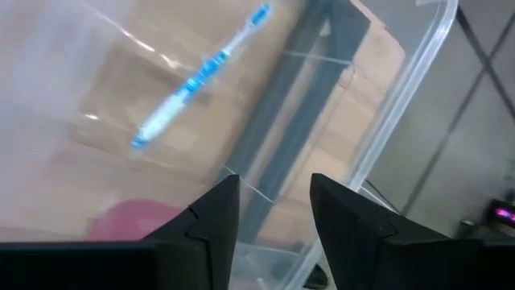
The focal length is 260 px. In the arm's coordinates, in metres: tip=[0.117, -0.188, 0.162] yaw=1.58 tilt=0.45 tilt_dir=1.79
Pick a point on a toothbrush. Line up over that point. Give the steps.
Toothbrush: at (175, 103)
Going straight down, the gripper lands at: (192, 119)
Error right in the image ≈ -0.016 m
Error up in the image ≈ 0.016 m
Image right, in the arm's axes = (cos(yaw), sin(yaw)) = (cos(1.58), sin(1.58)) = (-0.009, 1.000)
Image up, in the arm's axes = (-sin(yaw), cos(yaw)) = (-1.000, -0.009)
Move = error right × image right + error up × image up = -0.016 × (-0.009, 1.000) + 0.016 × (-1.000, -0.009) = (-0.016, -0.016) m
Target = tip + move = (0.117, -0.188) + (-0.016, -0.016) = (0.101, -0.204) m
Distance to move = √((-0.016)² + (-0.016)²) = 0.023 m
Lined up already (within 0.02 m)? 0.023 ≥ 0.02, so no
